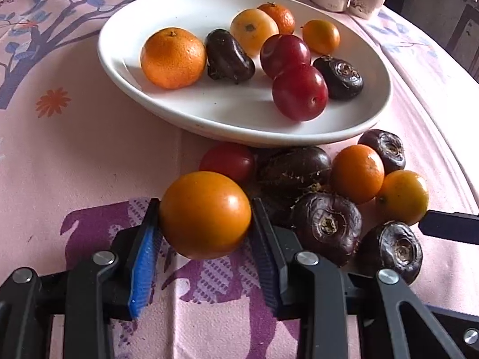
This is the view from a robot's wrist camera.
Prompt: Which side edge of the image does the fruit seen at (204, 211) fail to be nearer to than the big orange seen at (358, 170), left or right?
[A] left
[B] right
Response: B

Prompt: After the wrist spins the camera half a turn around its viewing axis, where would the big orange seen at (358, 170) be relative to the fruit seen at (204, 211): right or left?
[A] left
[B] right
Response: A

